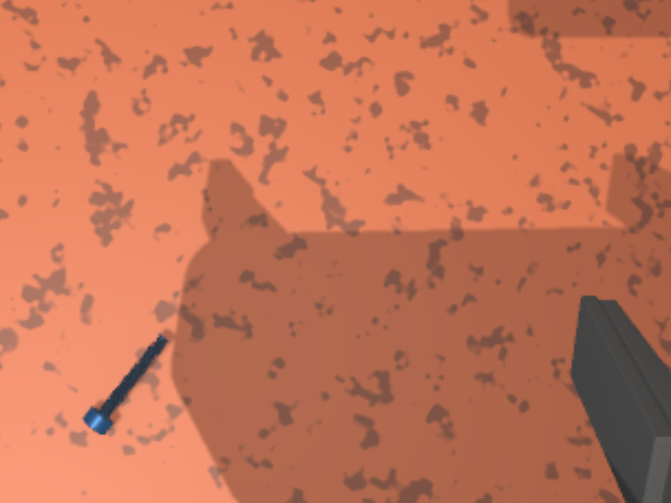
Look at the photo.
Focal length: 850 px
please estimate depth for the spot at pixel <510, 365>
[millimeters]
248mm

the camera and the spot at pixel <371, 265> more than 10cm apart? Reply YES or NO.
YES

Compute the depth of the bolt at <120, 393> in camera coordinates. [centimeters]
23.1cm

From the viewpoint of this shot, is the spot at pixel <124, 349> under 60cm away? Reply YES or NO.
YES

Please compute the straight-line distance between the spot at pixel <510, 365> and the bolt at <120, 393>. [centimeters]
11.0cm

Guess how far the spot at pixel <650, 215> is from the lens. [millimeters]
257mm

